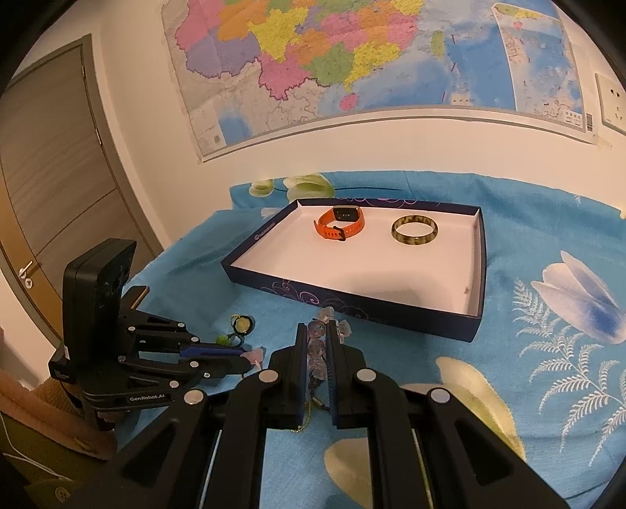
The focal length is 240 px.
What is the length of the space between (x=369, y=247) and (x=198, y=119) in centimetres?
60.9

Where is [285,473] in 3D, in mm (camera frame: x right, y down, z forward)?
(-20, 136, 118)

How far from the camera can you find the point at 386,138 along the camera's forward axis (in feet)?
1.14

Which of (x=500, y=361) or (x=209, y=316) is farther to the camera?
(x=209, y=316)

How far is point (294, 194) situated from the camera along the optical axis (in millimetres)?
498

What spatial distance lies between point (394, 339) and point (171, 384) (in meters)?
0.18

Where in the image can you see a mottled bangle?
(413,230)

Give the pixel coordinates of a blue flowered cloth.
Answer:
(528, 352)

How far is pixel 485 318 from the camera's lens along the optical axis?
168mm

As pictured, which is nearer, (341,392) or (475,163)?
(341,392)

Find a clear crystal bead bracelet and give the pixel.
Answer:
(316, 345)

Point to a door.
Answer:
(51, 195)

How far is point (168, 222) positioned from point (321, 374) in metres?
1.29

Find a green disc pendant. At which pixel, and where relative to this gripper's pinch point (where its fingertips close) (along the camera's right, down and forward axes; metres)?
(243,325), offset (-0.075, 0.019, 0.106)

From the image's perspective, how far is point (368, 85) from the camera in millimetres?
295

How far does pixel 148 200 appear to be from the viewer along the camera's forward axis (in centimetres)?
107.9

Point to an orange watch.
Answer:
(340, 222)

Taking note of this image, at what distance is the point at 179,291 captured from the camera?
1.093 ft

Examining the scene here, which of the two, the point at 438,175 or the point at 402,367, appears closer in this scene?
the point at 402,367

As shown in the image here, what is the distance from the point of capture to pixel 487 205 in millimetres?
289

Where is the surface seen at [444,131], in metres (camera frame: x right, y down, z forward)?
(0.199, -0.214, 0.285)

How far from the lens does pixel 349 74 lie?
29.5 centimetres

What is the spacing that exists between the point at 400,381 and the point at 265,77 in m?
0.54
